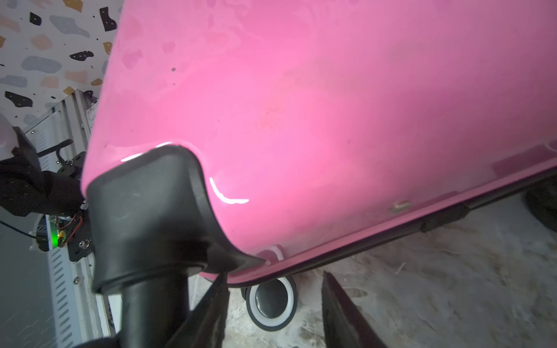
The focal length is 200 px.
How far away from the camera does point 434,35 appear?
0.081m

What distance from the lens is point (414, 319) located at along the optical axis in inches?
8.25

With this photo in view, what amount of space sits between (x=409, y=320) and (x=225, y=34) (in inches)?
11.60

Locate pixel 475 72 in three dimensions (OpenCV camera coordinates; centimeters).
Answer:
(8.0, -3.7, 7.8)

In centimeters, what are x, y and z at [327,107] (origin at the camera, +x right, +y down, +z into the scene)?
(2.2, -2.5, 8.2)

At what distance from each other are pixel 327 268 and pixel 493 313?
16.5 centimetres

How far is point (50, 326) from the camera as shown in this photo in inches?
11.74

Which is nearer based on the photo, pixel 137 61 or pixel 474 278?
pixel 137 61

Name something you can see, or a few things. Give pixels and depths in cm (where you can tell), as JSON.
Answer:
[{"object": "wheel", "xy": [271, 303], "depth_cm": 23.3}, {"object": "black zipper band", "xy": [362, 249]}]

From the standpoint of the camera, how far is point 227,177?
3.17 inches

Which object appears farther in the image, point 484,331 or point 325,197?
point 484,331

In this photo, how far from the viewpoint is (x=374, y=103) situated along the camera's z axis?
8.0 centimetres

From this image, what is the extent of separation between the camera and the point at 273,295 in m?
0.235

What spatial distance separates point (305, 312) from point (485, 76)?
251 millimetres

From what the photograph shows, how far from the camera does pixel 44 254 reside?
1.123ft

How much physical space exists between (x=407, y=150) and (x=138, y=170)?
4.35 inches

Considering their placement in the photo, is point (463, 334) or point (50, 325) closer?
point (463, 334)

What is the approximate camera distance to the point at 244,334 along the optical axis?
23.8cm
